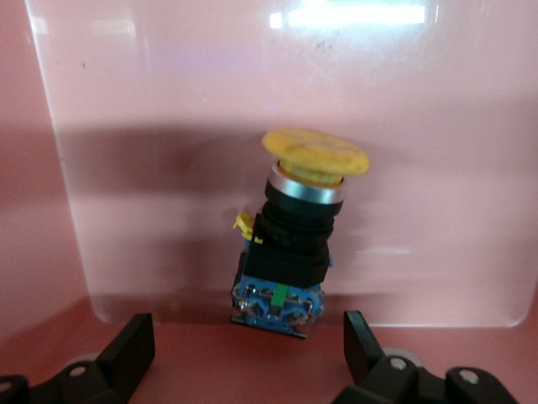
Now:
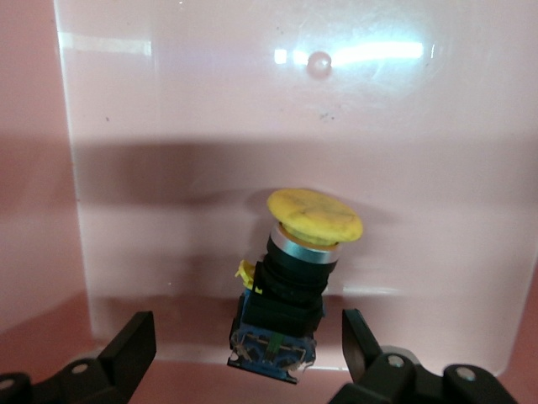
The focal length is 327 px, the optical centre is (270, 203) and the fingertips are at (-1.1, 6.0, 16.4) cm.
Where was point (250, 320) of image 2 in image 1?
[251, 272]
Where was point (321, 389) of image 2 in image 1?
[331, 343]
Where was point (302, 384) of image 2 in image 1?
[311, 338]
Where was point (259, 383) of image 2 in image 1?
[265, 340]
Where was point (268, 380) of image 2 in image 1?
[275, 337]
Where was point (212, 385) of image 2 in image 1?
[216, 345]
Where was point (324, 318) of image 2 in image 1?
[330, 268]
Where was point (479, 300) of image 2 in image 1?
[496, 246]
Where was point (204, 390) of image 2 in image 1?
[208, 350]
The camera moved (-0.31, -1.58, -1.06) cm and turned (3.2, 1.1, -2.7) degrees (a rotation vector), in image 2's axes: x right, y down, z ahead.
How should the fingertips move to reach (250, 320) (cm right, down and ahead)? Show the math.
In image 1: (251, 272)
Lens distortion: small
Corrected for the turn = (251, 272) rotated by (-3.2, -1.1, 2.7) degrees = (241, 290)
Disparity in y = 290 - 320 = -30 px
Pixels from centre = 290 - 203 = 87 px
Depth = (focal length * move down - pixels from centre * move ahead) / disparity = (327 * (-1.58) - 87 * (-1.06)) / (-30) = (-516.66 - (-92.22)) / (-30) = -424.44 / (-30) = 14.1 cm
Right of the camera = (x - centre x) * depth / focal length = (250 - 270) * 14.1 / 327 = -0.9 cm
Down from the camera = (y - centre y) * depth / focal length = (320 - 203) * 14.1 / 327 = 5.0 cm
From the fingertips = (right, down, depth) - fingertips = (-0.9, 5.0, 14.1) - (-1.1, 6.0, 16.4) = (0.2, -1.0, -2.3) cm
Between the fingers? maybe
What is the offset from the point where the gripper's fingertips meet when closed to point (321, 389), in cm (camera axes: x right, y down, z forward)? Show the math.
In image 1: (331, 343)
Lens distortion: small
Corrected for the turn = (331, 343) rotated by (-3.2, -1.1, 2.7) degrees = (319, 367)
Disparity in y = 367 - 389 = -22 px
Pixels from centre = 367 - 203 = 164 px
Depth = (focal length * move down - pixels from centre * move ahead) / disparity = (327 * (-1.58) - 164 * (-1.06)) / (-22) = (-516.66 - (-173.84)) / (-22) = -342.82 / (-22) = 15.6 cm
Right of the camera = (x - centre x) * depth / focal length = (321 - 270) * 15.6 / 327 = 2.4 cm
Down from the camera = (y - centre y) * depth / focal length = (389 - 203) * 15.6 / 327 = 8.9 cm
From the fingertips = (right, down, depth) - fingertips = (2.4, 8.9, 15.6) - (-1.1, 6.0, 16.4) = (3.5, 2.9, -0.8) cm
Between the fingers? no
